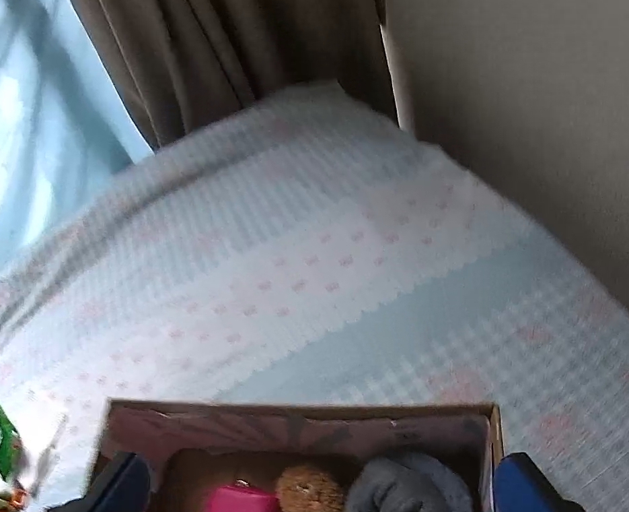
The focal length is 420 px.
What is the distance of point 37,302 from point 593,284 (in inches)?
29.97

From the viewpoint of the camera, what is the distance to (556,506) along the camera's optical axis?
0.070m

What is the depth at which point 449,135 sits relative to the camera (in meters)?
0.710

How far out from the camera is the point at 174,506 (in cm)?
29.9

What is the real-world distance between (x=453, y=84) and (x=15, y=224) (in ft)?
3.289

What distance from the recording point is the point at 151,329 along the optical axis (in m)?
0.459

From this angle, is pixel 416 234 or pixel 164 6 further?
pixel 164 6

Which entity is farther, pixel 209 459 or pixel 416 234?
pixel 416 234

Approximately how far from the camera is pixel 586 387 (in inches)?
11.44

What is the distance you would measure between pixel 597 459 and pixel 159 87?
2.694 feet

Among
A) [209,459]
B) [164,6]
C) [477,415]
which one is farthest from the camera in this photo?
[164,6]

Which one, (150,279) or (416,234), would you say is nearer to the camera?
(416,234)

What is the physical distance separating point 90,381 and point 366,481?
361 millimetres

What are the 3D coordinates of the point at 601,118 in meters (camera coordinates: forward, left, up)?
(0.386, -0.332, 0.182)

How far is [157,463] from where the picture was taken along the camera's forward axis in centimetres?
31.7

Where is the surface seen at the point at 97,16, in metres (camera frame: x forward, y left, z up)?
(0.579, 0.376, 0.451)

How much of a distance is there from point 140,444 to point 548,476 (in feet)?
1.118

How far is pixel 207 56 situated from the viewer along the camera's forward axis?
27.06 inches

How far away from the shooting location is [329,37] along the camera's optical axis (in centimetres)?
75.6

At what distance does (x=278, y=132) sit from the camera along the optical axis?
655mm

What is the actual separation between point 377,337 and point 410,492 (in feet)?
0.567

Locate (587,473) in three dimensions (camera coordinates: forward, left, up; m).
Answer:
(0.241, -0.219, -0.160)

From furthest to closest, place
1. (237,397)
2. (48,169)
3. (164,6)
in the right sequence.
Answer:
(48,169)
(164,6)
(237,397)
